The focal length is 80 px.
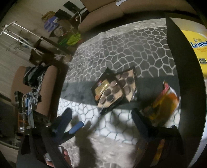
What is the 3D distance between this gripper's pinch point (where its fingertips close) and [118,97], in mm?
75

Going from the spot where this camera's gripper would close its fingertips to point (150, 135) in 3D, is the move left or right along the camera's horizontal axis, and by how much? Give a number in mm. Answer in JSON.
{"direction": "right", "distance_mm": 51}

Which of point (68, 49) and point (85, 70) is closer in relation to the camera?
point (85, 70)

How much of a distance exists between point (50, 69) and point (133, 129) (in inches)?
37.19

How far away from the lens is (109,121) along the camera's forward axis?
0.712 feet

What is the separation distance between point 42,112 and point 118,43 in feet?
2.93

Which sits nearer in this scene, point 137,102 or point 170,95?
point 170,95

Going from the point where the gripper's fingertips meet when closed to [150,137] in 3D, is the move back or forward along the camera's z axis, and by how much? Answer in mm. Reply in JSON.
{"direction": "back", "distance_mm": 71}

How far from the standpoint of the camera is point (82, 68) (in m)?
0.38

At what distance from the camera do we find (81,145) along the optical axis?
23.7 cm

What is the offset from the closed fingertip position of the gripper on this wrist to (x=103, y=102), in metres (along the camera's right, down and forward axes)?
(0.002, 0.010, 0.092)

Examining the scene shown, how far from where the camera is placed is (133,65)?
230mm

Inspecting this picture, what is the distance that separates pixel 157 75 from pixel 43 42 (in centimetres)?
153.7

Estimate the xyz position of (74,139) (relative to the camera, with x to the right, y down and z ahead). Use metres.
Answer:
(-0.113, 0.226, 0.265)

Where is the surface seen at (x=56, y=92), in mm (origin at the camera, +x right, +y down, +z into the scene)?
(-510, 69, 786)

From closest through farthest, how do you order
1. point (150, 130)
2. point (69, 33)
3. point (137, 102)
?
point (150, 130) → point (137, 102) → point (69, 33)

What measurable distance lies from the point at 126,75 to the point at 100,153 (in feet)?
0.86

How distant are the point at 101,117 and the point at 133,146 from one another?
13.1 cm

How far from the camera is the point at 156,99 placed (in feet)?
0.46

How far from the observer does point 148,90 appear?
7.20 inches

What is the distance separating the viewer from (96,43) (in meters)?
0.39

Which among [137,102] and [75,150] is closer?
[137,102]

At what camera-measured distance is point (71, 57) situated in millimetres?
1097

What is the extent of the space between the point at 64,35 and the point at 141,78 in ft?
4.84

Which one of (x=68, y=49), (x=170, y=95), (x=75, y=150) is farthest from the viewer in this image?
(x=68, y=49)

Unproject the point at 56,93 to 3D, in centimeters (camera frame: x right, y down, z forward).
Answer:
(-50.8, 8.9, 78.7)

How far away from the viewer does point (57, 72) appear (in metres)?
0.81
